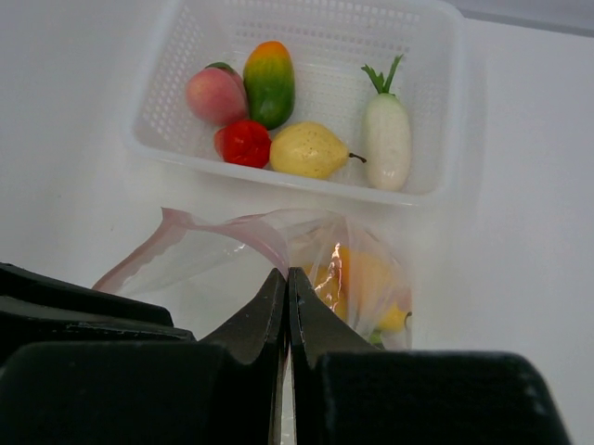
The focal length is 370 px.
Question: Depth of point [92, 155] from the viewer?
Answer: 48.1 cm.

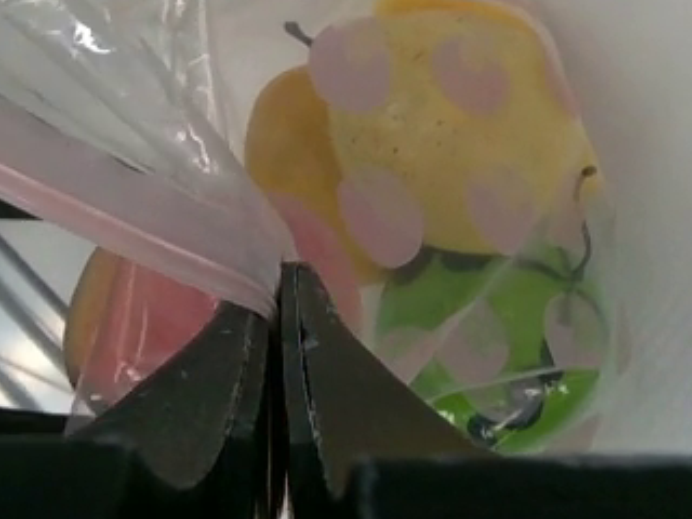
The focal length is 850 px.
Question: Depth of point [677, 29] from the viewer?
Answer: 35.0 cm.

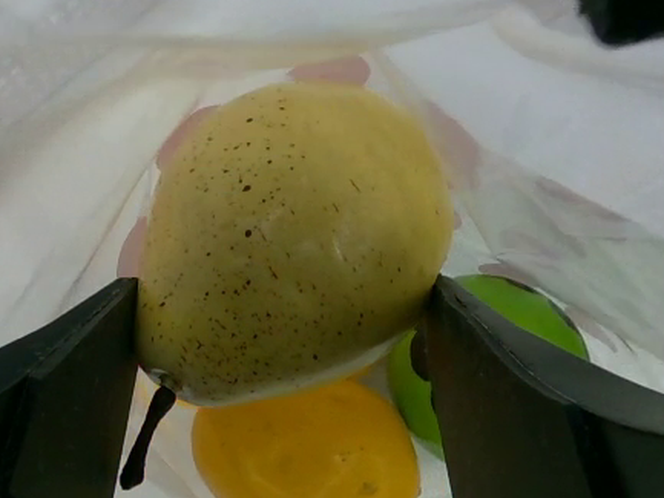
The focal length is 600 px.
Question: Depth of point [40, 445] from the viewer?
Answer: 8.5 cm.

